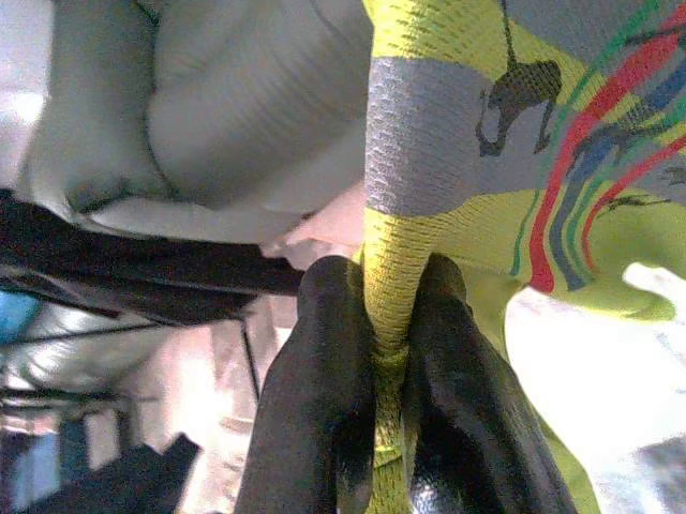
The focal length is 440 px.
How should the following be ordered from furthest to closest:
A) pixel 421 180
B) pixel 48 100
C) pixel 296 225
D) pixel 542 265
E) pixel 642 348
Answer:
pixel 296 225 > pixel 48 100 > pixel 642 348 > pixel 542 265 > pixel 421 180

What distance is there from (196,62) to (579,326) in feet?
2.551

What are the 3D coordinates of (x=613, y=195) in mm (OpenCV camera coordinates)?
(104, -23, 168)

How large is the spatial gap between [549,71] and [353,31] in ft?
1.795

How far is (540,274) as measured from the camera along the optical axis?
18.1cm

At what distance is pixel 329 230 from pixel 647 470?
2.355 ft

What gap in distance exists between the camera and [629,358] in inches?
24.04

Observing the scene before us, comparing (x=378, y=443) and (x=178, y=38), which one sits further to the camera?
(x=178, y=38)

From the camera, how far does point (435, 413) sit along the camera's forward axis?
0.192 feet

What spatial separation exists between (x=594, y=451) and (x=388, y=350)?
70.7 cm

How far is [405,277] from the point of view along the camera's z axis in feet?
0.218

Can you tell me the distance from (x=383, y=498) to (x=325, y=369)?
0.121ft

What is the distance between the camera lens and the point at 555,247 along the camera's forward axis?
0.176 meters

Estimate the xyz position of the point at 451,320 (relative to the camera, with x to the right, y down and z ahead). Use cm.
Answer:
(1.5, 1.0, 6.4)

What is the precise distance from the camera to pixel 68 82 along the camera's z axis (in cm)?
78.0

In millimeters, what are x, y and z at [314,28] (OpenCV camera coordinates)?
(-42, -293, 560)

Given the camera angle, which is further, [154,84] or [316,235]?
[316,235]

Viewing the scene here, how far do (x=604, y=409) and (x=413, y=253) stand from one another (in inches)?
27.63

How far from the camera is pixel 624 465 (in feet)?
1.963

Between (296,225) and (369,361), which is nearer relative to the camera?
(369,361)

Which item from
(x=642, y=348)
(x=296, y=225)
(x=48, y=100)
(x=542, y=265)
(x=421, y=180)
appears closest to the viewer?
(x=421, y=180)

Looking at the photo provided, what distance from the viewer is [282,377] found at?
0.203 feet

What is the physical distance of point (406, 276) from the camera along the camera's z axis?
0.066 metres
